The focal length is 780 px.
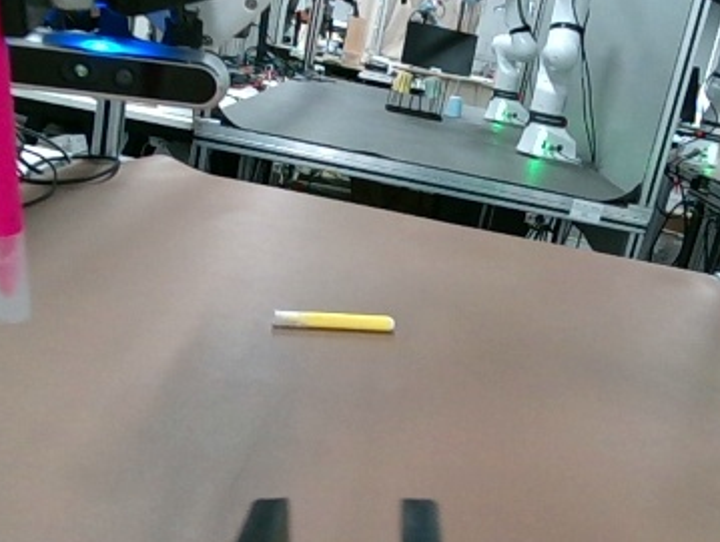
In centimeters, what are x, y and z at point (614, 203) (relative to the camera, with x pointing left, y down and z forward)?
(-69.3, -18.3, 208.1)

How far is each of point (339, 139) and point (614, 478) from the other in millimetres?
1769

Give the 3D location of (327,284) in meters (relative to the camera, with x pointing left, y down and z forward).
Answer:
(0.039, 0.016, 0.977)

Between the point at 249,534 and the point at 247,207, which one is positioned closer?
the point at 249,534

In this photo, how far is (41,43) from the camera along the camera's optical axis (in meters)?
0.251

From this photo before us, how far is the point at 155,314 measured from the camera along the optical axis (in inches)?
30.95

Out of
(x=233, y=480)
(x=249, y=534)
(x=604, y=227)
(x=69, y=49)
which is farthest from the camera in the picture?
(x=604, y=227)

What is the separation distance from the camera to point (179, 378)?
0.663 metres

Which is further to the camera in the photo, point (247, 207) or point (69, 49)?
point (247, 207)

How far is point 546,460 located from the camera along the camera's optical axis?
639mm

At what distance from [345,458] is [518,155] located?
86.99 inches

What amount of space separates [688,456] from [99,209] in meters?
0.824

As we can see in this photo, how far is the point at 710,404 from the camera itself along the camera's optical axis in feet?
2.692

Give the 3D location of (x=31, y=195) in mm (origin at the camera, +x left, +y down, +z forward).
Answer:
(462, -106, 1106)

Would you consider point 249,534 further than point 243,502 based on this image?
No

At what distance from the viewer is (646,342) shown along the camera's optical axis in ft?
3.234

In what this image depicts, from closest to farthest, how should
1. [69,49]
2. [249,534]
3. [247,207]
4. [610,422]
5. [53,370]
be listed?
[249,534] < [69,49] < [53,370] < [610,422] < [247,207]

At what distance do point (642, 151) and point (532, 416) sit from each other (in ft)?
5.330

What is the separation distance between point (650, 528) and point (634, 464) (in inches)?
3.85

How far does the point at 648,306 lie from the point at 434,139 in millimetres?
1616

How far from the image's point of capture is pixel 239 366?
709 millimetres

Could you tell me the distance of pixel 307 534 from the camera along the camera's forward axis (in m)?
0.493

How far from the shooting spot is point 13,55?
0.817 feet
